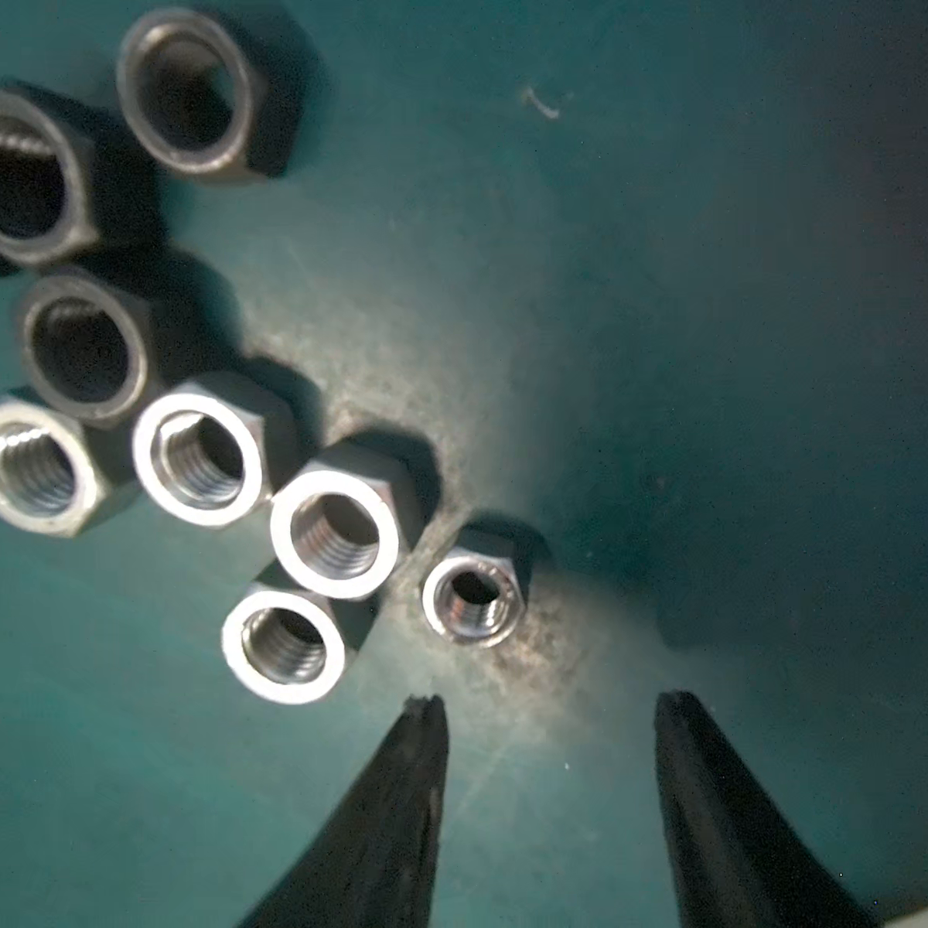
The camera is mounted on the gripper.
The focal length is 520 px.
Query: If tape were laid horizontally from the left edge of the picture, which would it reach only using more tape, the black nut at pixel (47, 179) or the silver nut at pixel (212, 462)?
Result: The silver nut
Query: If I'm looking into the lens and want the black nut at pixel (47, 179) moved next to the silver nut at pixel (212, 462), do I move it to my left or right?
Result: Left
